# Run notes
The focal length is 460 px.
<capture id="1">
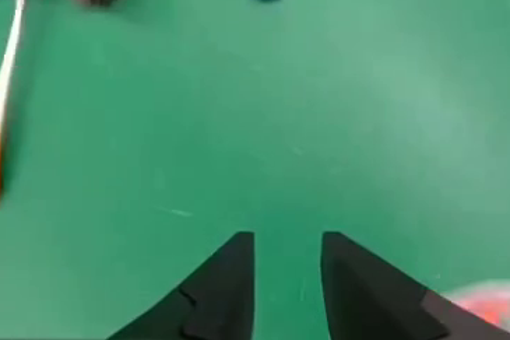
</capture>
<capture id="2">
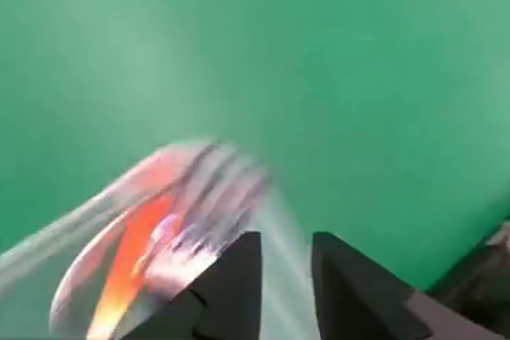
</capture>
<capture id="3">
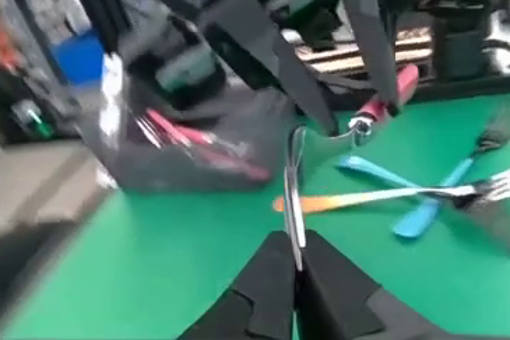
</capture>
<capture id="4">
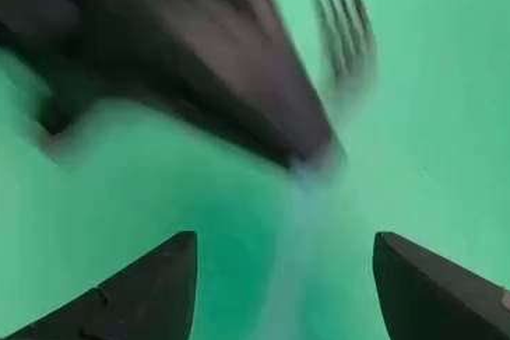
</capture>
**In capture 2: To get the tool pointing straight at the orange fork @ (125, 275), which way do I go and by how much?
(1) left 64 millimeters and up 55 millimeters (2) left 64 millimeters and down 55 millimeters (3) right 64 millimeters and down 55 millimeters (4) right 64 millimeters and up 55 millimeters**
(2)

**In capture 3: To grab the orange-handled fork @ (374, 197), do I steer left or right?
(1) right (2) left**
(1)

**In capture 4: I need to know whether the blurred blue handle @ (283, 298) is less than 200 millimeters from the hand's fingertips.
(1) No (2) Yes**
(2)

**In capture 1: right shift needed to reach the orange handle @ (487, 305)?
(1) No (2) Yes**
(2)

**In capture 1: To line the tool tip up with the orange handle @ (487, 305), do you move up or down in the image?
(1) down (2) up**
(1)

